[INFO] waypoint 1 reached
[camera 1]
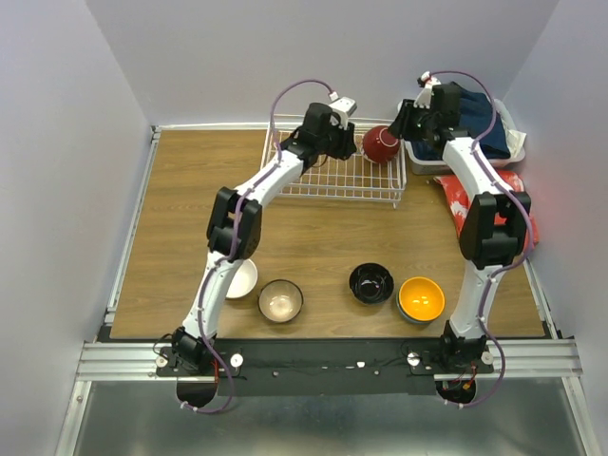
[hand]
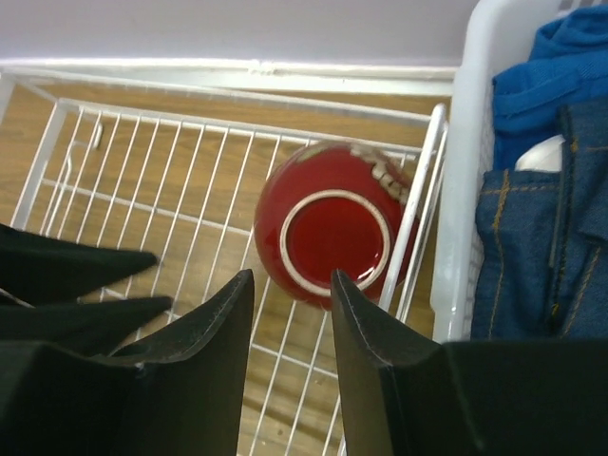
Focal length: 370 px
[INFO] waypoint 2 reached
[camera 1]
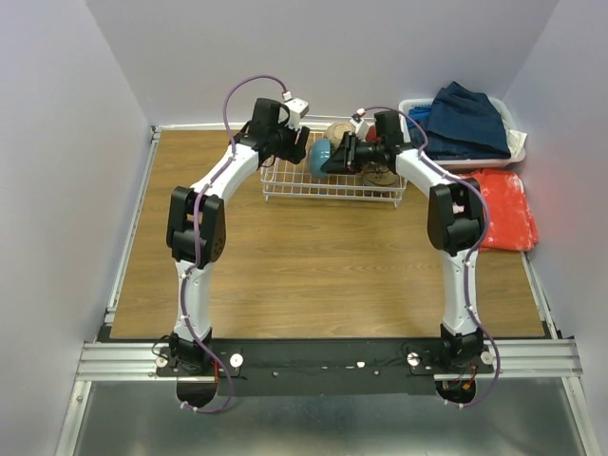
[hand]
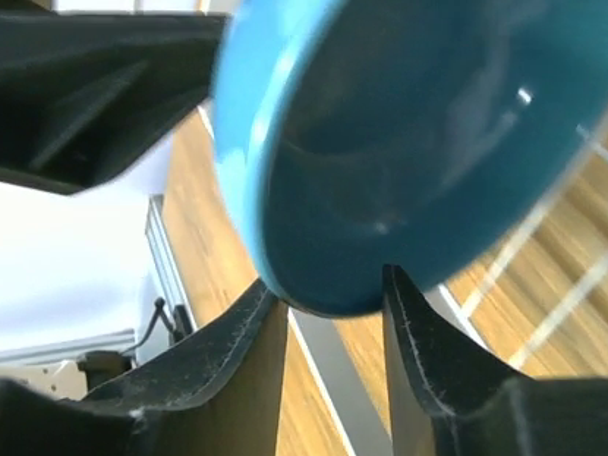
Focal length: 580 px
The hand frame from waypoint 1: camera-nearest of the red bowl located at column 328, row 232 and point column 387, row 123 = The red bowl located at column 328, row 232
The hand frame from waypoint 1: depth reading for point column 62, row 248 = 21.0 centimetres
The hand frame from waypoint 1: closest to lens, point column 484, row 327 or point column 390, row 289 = Point column 390, row 289
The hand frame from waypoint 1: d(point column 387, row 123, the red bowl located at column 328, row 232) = 17.5 centimetres
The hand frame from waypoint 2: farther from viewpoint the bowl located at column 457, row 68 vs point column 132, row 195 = Point column 132, row 195
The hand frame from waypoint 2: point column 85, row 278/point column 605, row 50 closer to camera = Point column 605, row 50
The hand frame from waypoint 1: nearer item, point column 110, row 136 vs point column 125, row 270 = Point column 125, row 270
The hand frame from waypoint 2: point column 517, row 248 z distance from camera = 24.4 centimetres
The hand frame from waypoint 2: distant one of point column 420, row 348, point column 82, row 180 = Point column 82, row 180
